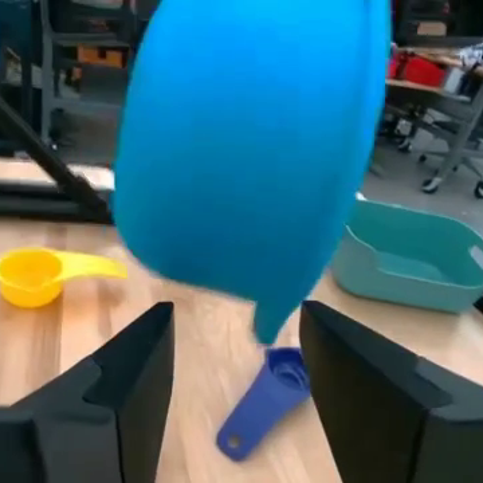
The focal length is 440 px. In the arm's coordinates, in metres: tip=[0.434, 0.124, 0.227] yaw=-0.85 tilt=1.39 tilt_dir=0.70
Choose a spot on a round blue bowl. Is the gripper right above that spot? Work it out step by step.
Round blue bowl: at (252, 148)
Where the gripper would land: (235, 316)
Offset right in the picture ~ -0.005 m (measured parallel to the ground, though from here the point appears right of the landing spot)
Offset up in the picture ~ -0.001 m
Picture right, in the arm's axes = (cos(yaw), sin(yaw)) = (cos(-0.85), sin(-0.85)) = (0.660, -0.751)
Picture up, in the arm's axes = (-sin(yaw), cos(yaw)) = (0.751, 0.660)
Move = offset right * picture right + offset up * picture up = -0.005 * (0.660, -0.751) + (-0.001) * (0.751, 0.660) = (-0.004, 0.003) m
New position = tip + move = (0.434, 0.124) + (-0.004, 0.003) = (0.430, 0.127) m
Length of the move = sqrt((-0.004)**2 + 0.003**2) = 0.005 m
Lined up (within 0.02 m)? 0.005 < 0.02, so yes
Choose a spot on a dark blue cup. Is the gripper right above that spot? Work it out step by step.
Dark blue cup: at (263, 400)
Where the gripper would land: (235, 316)
Offset right in the picture ~ 0.074 m
Offset up in the picture ~ 0.153 m (measured parallel to the ground, though from here the point appears below the landing spot)
Picture right, in the arm's axes = (cos(yaw), sin(yaw)) = (cos(-0.85), sin(-0.85)) = (0.660, -0.751)
Picture up, in the arm's axes = (-sin(yaw), cos(yaw)) = (0.751, 0.660)
Move = offset right * picture right + offset up * picture up = 0.074 * (0.660, -0.751) + 0.153 * (0.751, 0.660) = (0.164, 0.045) m
New position = tip + move = (0.434, 0.124) + (0.164, 0.045) = (0.598, 0.169) m
Length of the move = sqrt(0.164**2 + 0.045**2) = 0.170 m
Lined up (within 0.02 m)? 0.170 >= 0.02, so no
